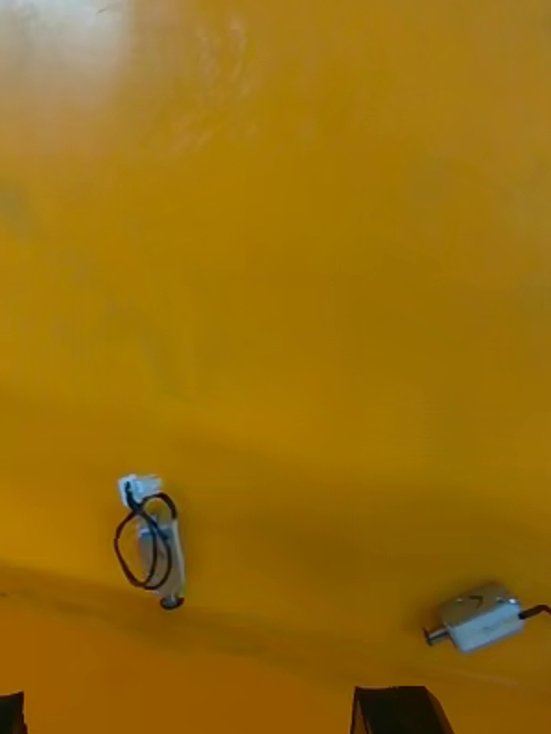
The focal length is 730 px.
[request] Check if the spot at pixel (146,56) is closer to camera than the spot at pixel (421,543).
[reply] yes
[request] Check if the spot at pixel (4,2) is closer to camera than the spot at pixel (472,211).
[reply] yes
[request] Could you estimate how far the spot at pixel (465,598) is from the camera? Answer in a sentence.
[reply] The spot at pixel (465,598) sits about 218 millimetres away.
